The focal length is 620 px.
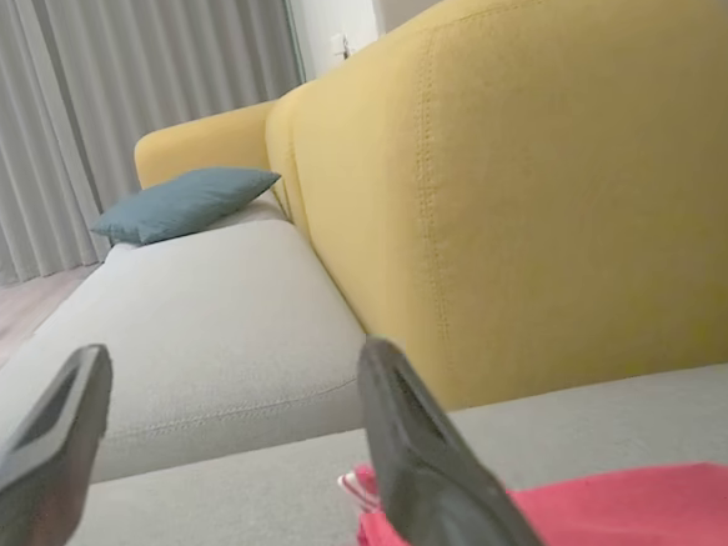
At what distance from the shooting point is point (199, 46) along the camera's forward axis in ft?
11.668

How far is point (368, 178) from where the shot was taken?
2.157 ft

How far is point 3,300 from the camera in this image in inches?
120.62

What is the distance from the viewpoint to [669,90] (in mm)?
554

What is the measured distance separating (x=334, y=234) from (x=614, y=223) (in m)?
0.559

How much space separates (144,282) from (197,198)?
657mm

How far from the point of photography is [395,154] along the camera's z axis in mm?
572

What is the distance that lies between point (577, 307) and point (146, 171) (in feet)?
8.614

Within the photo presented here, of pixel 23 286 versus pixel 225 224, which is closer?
pixel 225 224

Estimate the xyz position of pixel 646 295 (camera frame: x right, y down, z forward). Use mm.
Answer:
(236, 21, 588)

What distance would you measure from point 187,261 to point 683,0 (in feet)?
3.037

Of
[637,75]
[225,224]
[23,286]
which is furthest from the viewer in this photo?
[23,286]

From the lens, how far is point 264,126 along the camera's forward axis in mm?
2790

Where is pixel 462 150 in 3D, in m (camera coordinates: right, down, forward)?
(0.077, -0.100, 0.540)

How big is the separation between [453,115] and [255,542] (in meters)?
0.370

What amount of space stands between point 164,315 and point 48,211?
315.0 cm

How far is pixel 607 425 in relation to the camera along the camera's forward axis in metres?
0.430

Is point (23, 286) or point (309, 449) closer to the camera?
point (309, 449)

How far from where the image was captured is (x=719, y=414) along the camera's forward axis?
1.410ft

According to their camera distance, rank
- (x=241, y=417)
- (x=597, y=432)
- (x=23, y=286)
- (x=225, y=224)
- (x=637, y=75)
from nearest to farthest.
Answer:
1. (x=597, y=432)
2. (x=637, y=75)
3. (x=241, y=417)
4. (x=225, y=224)
5. (x=23, y=286)

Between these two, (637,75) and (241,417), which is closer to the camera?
(637,75)

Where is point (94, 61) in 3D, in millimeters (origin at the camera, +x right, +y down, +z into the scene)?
(-1567, -1252, 3438)

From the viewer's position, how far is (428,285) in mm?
582
